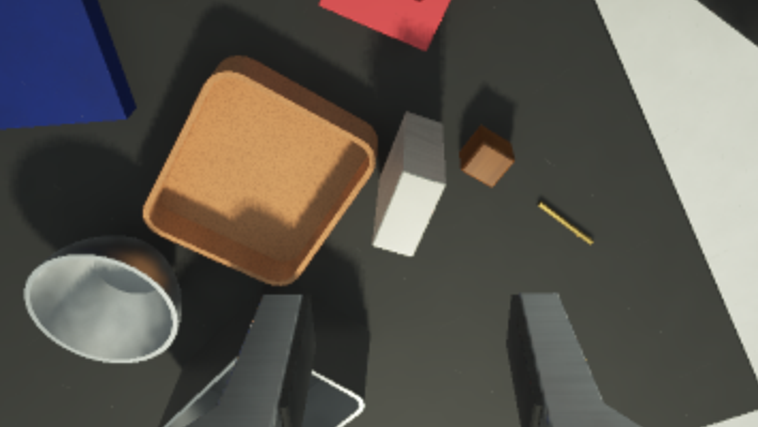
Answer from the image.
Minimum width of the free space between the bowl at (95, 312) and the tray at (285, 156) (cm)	1.8 cm
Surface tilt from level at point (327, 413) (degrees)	90 deg
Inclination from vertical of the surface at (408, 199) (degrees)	90 deg
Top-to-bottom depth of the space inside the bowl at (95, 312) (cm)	5.1 cm
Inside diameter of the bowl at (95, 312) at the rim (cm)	10.4 cm
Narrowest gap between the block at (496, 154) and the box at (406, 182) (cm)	2.0 cm
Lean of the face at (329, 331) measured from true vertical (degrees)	0 deg
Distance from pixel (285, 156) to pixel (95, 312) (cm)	21.8 cm
